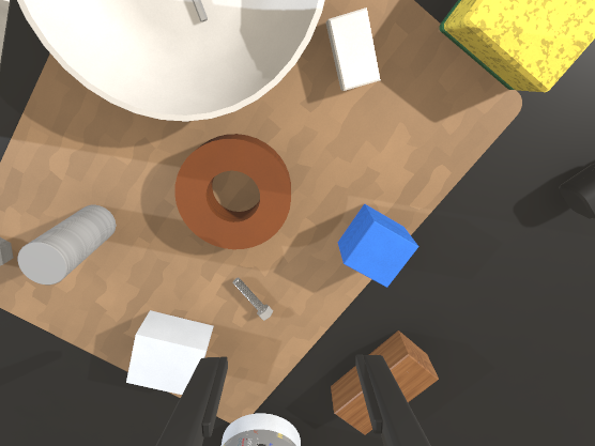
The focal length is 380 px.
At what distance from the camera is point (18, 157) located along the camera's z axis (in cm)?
23.4

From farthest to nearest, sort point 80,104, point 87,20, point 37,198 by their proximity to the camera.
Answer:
point 37,198 > point 80,104 > point 87,20

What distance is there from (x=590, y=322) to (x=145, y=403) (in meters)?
0.349

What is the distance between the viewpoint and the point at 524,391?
311mm

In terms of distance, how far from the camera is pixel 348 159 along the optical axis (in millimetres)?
237

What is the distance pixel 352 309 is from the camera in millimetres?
280

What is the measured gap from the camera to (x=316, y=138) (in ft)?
0.762

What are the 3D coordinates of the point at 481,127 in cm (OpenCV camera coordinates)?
(11.2, -5.8, 23.1)

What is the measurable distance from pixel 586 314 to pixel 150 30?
351 mm

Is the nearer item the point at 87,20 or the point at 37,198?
the point at 87,20

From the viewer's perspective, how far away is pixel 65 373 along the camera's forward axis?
29.7cm

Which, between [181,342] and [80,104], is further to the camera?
[181,342]

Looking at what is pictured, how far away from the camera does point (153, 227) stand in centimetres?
25.2

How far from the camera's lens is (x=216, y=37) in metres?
0.207

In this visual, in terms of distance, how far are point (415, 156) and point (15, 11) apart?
24.2 centimetres

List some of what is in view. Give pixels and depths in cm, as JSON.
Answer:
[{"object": "bolt", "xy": [254, 300], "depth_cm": 26.6}, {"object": "cylinder", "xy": [66, 245], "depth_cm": 20.0}, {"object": "block", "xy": [376, 246], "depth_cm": 22.4}, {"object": "bowl", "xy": [162, 33], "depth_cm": 20.6}]

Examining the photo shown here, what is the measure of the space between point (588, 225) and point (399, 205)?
0.427 ft

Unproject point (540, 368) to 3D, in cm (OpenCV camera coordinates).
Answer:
(19.1, 11.4, 30.2)
